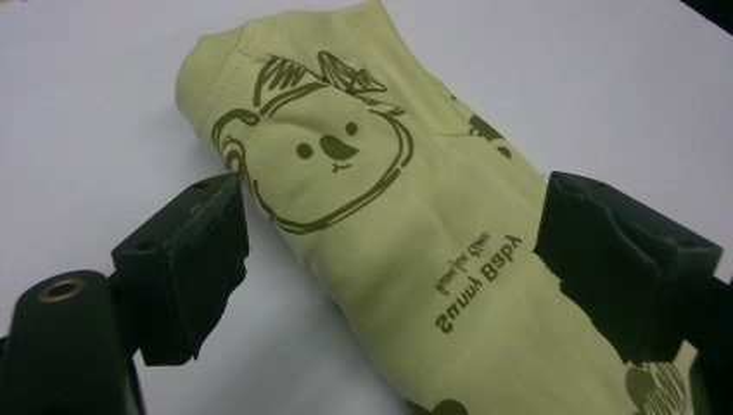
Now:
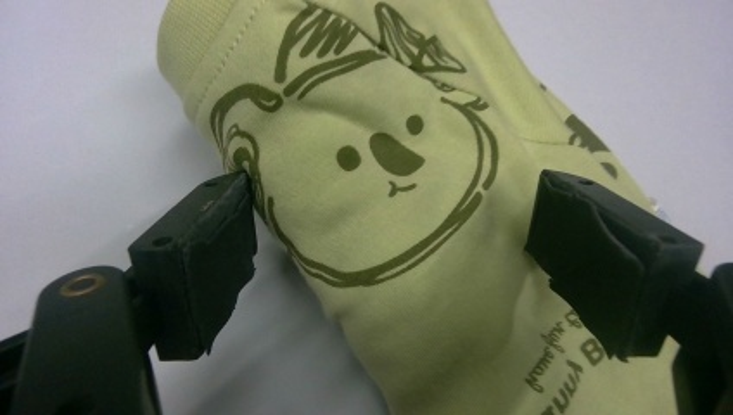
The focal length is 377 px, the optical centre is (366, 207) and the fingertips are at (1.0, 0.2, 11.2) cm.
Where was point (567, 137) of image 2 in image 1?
[468, 130]
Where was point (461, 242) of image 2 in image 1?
[385, 199]
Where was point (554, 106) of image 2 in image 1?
[459, 110]
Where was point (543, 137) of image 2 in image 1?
[450, 131]
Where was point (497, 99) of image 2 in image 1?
[413, 107]
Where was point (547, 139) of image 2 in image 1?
[453, 132]
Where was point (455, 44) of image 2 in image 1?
[381, 72]
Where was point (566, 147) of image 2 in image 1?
[467, 137]
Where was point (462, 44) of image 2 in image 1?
[387, 72]
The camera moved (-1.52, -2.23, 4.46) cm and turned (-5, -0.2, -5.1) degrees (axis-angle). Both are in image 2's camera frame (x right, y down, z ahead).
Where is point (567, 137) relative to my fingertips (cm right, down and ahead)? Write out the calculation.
Match in image 1: (468, 130)
Lens distortion: small
With the camera's turn undone = (468, 130) rotated by (5, 0.2, 5.1) degrees = (480, 105)
Shift in x = 480 − 567 = -87 px
Pixels from centre = 480 − 366 = 114 px
Depth = (focal length × move right − pixels from centre × move ahead) / shift = (377 × (-1.52) − 114 × 4.46) / (-87) = (-573.04 − 508.44) / (-87) = -1081.48 / (-87) = 12.4 cm
Right of the camera = (x − centre x) × depth / focal length = (567 − 366) × 12.4 / 377 = 6.6 cm
Down from the camera = (y − centre y) × depth / focal length = (137 − 207) × 12.4 / 377 = -2.3 cm
From the fingertips = (right, down, depth) − fingertips = (6.6, -2.3, 12.4) − (1.0, 0.2, 11.2) = (5.6, -2.5, 1.2) cm
Between the fingers? no
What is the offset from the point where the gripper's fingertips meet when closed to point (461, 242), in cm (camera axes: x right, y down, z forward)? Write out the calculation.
Match in image 1: (385, 199)
Lens distortion: small
With the camera's turn undone = (385, 199) rotated by (5, 0.2, 5.1) degrees = (389, 168)
Shift in y = 168 − 242 = -74 px
Pixels from centre = 168 − 207 = -39 px
Depth = (focal length × move down − pixels from centre × move ahead) / shift = (377 × (-2.23) − (-39) × 4.46) / (-74) = (-840.71 − (-173.94)) / (-74) = -666.77 / (-74) = 9.0 cm
Right of the camera = (x − centre x) × depth / focal length = (461 − 366) × 9.0 / 377 = 2.3 cm
Down from the camera = (y − centre y) × depth / focal length = (242 − 207) × 9.0 / 377 = 0.8 cm
From the fingertips = (right, down, depth) − fingertips = (2.3, 0.8, 9.0) − (1.0, 0.2, 11.2) = (1.3, 0.6, -2.2) cm
Between the fingers? yes
